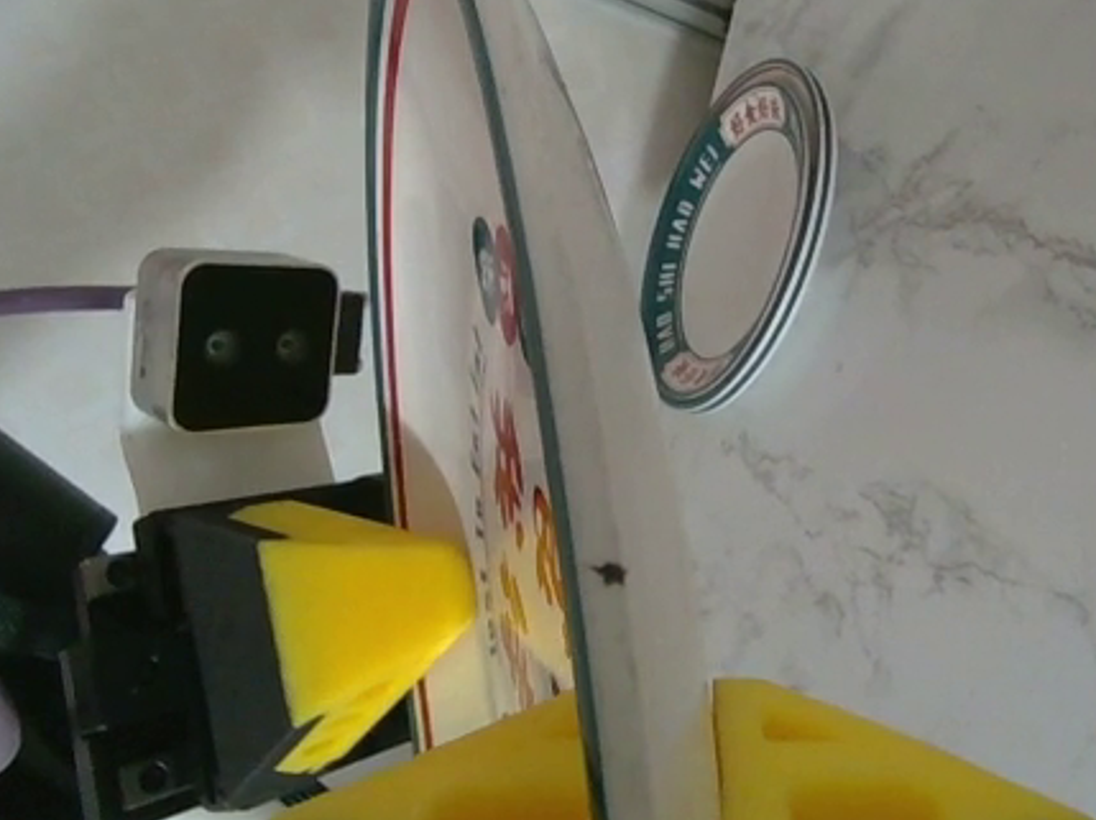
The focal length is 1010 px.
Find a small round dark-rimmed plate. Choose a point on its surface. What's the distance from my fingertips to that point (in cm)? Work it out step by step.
Where the fingertips would meet: pixel (685, 728), depth ~ 9.3 cm
Small round dark-rimmed plate: pixel (744, 210), depth ~ 56.0 cm
Forward = object depth - fingertip depth = 56.0 - 9.3 = 46.7 cm
Right of the fingertips ~ 3.6 cm
Down from the fingertips ~ -10.8 cm
Distance = sqrt(forward**2 + right**2 + down**2) = sqrt(46.7**2 + 3.6**2 + (-10.8)**2) = 48.1 cm
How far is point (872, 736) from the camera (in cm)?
7.7
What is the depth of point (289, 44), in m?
0.66
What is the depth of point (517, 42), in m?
0.08
